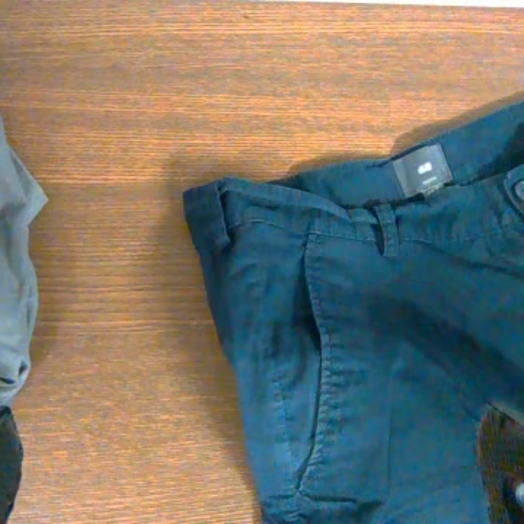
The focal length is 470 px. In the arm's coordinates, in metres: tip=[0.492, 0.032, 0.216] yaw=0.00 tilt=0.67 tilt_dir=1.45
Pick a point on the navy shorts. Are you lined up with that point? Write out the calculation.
Navy shorts: pixel (510, 286)
Spot straight below the gripper: (217, 381)
Offset right in the picture ~ 0.208 m
Offset up in the picture ~ 0.068 m
Picture right, in the arm's axes = (cos(yaw), sin(yaw)) = (cos(0.00), sin(0.00)) = (1.000, 0.000)
Picture up, in the arm's axes = (-sin(yaw), cos(yaw)) = (0.000, 1.000)
Move = offset right * picture right + offset up * picture up = 0.208 * (1.000, 0.000) + 0.068 * (0.000, 1.000) = (0.208, 0.068) m
Target = tip + move = (0.492, 0.032) + (0.208, 0.068) = (0.700, 0.100) m
Length of the move = sqrt(0.208**2 + 0.068**2) = 0.219 m
Lined up (within 0.02 m)? 0.219 >= 0.02, so no
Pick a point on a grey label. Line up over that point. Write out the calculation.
Grey label: pixel (422, 172)
Spot straight below the gripper: (217, 381)
Offset right in the picture ~ 0.146 m
Offset up in the picture ~ 0.150 m
Picture right, in the arm's axes = (cos(yaw), sin(yaw)) = (cos(0.00), sin(0.00)) = (1.000, 0.000)
Picture up, in the arm's axes = (-sin(yaw), cos(yaw)) = (0.000, 1.000)
Move = offset right * picture right + offset up * picture up = 0.146 * (1.000, 0.000) + 0.150 * (0.000, 1.000) = (0.146, 0.150) m
Target = tip + move = (0.492, 0.032) + (0.146, 0.150) = (0.638, 0.182) m
Length of the move = sqrt(0.146**2 + 0.150**2) = 0.209 m
Lined up before the move (within 0.02 m)? 0.209 >= 0.02, so no
